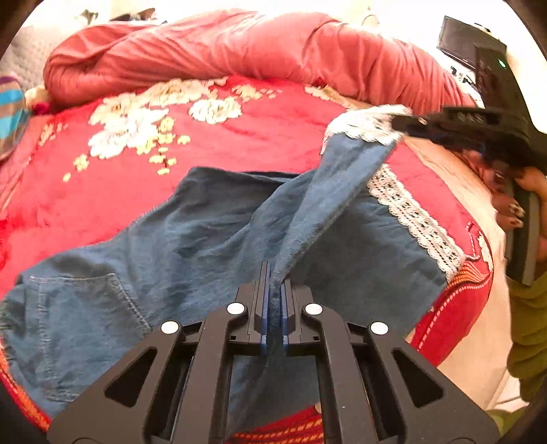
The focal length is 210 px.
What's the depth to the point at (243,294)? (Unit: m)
about 0.089 metres

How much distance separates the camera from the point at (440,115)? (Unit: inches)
about 4.9 inches

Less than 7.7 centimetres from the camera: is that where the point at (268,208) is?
nope

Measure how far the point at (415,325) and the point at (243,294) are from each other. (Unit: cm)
about 16.7 centimetres

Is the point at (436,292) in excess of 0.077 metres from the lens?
yep

